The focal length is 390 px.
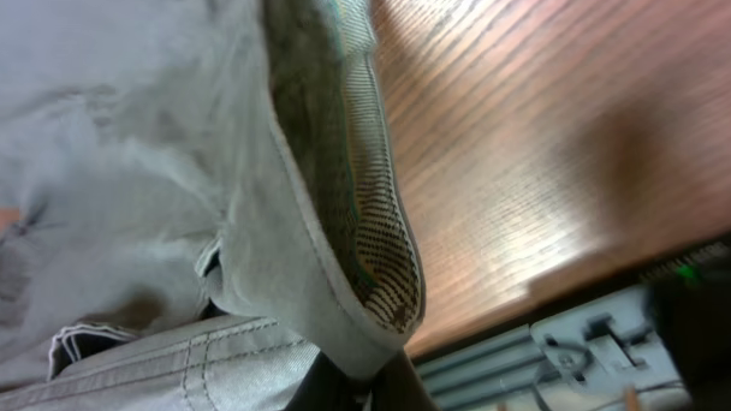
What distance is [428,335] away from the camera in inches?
13.26

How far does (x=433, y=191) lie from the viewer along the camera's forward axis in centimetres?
28.2

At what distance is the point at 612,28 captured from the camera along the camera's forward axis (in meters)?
0.21

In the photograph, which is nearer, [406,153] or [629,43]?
[629,43]

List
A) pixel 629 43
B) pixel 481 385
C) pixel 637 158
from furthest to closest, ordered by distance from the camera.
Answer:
pixel 481 385 → pixel 637 158 → pixel 629 43

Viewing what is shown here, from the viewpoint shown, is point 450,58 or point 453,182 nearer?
point 450,58

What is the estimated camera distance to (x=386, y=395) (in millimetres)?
61

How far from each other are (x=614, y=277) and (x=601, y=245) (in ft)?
0.09

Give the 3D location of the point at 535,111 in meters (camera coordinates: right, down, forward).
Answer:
(0.105, -0.058, 0.241)

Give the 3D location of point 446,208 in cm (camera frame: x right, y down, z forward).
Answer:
(5.9, 0.2, 28.5)

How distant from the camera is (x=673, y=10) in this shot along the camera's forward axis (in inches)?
7.91

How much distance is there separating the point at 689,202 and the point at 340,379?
26.1cm

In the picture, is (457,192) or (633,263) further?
(457,192)

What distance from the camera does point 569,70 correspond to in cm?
22.6

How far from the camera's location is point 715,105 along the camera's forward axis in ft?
0.69

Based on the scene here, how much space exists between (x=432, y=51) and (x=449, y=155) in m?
0.07

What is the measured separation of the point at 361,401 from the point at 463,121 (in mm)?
216

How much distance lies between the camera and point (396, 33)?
0.811 feet

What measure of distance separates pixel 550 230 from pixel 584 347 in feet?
0.30

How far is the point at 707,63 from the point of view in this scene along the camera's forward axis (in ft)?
0.67

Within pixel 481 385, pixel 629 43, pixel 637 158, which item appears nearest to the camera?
pixel 629 43

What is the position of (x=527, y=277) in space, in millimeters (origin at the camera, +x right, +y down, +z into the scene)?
(118, 52, 286)

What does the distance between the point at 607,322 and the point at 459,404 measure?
182 millimetres
